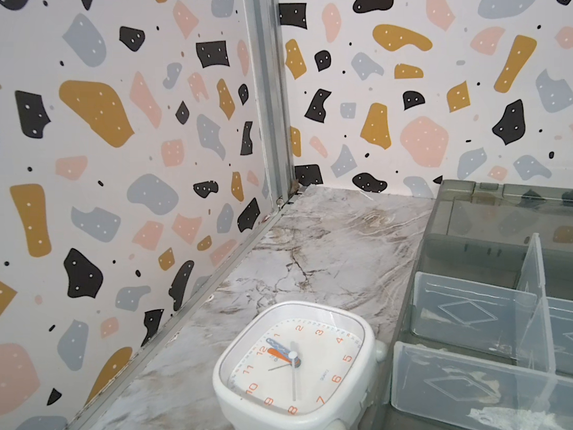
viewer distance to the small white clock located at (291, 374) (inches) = 8.1
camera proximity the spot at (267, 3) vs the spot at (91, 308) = spot at (91, 308)
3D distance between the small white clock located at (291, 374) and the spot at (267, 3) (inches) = 16.0
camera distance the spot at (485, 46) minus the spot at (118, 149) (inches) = 2.9
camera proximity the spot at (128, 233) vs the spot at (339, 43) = spot at (128, 233)
